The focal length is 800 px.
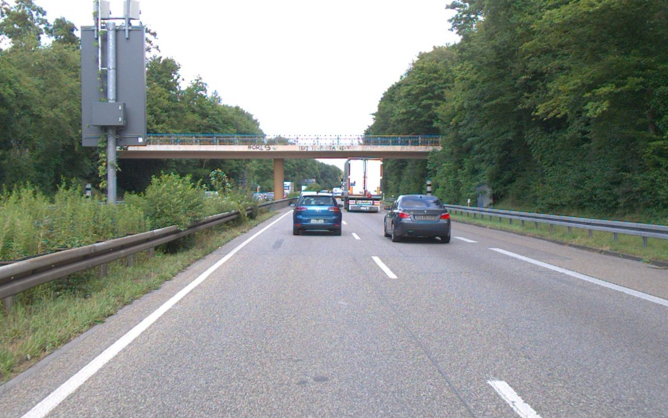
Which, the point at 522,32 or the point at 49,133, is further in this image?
the point at 49,133

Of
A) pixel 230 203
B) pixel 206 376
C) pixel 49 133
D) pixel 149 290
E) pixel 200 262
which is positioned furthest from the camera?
pixel 49 133

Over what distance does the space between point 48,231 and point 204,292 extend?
2620 mm

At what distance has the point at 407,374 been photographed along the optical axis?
268 inches

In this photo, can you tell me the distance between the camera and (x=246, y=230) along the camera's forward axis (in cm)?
3088

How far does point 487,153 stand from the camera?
5414 cm

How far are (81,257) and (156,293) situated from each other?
180 cm

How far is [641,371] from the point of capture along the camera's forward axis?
7089 mm

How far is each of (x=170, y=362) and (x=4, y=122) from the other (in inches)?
1616

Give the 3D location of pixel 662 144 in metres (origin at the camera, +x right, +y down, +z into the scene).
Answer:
(10.97, -2.05, 26.85)

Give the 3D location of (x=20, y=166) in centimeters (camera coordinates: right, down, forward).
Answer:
(-2109, -272, 5327)

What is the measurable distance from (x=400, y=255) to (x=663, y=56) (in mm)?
12920

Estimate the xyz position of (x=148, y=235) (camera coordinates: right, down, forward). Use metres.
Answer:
(-3.34, 0.46, 14.31)

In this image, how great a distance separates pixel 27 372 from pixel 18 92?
129 ft

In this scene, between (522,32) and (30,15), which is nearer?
(522,32)

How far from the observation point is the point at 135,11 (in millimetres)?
16653

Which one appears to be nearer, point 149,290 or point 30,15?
point 149,290

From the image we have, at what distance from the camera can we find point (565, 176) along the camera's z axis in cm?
3745

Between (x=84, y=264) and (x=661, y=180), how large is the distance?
22.2 m

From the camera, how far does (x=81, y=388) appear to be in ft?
20.3

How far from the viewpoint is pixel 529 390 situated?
639 cm

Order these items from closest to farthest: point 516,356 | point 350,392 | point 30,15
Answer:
point 350,392, point 516,356, point 30,15

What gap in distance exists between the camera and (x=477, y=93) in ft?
144
